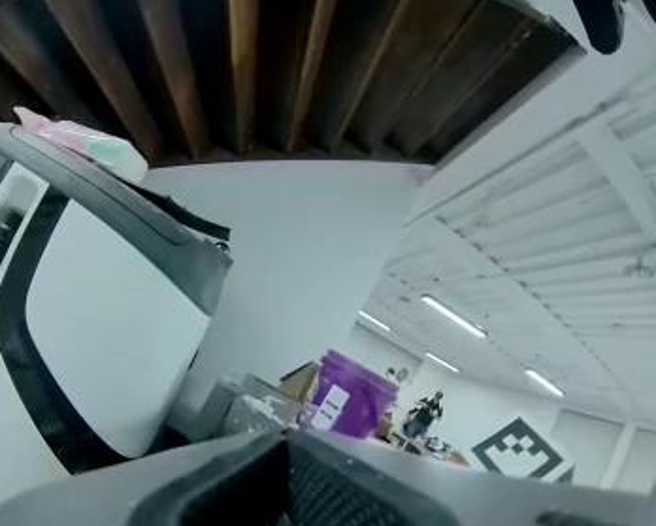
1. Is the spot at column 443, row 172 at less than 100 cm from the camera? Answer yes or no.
no
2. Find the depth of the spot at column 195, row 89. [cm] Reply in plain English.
The spot at column 195, row 89 sits 115.2 cm from the camera.
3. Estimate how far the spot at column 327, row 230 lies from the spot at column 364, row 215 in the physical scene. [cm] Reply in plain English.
From the spot at column 364, row 215 to the spot at column 327, row 230 it is 28.0 cm.
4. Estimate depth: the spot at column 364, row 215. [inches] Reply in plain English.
Along the camera's viewing axis, the spot at column 364, row 215 is 73.2 in out.
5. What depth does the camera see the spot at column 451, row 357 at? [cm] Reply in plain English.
Relative to the camera, the spot at column 451, row 357 sits at a depth of 532.6 cm.
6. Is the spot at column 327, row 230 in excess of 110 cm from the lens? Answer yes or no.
yes
